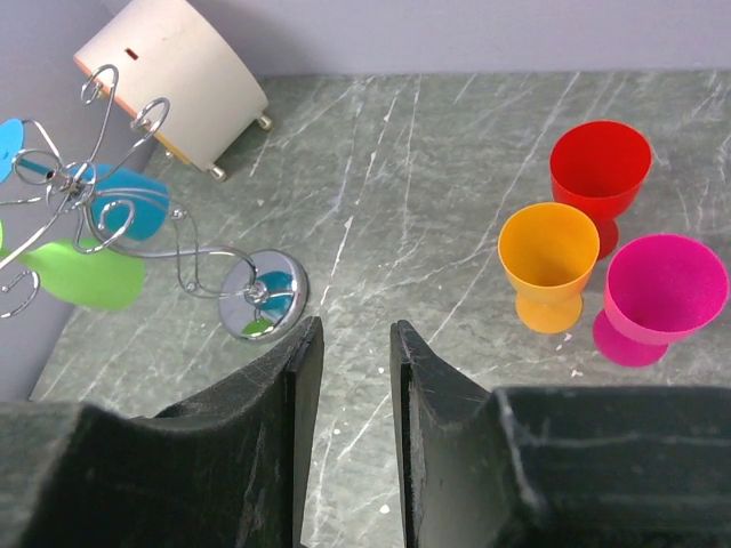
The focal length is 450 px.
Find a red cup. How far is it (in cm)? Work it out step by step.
Position in the image: (602, 159)
Edge pixels: (550, 164), (632, 200)
Span in pixels = √((632 - 550)² + (200 - 164)²) = 90 px
True span ≈ 8.0 cm
Depth = focal length · true span / span in pixels = 450 · 8.0 / 90 = 40.0 cm
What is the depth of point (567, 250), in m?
0.439
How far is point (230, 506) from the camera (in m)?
0.060
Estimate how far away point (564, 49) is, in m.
0.612
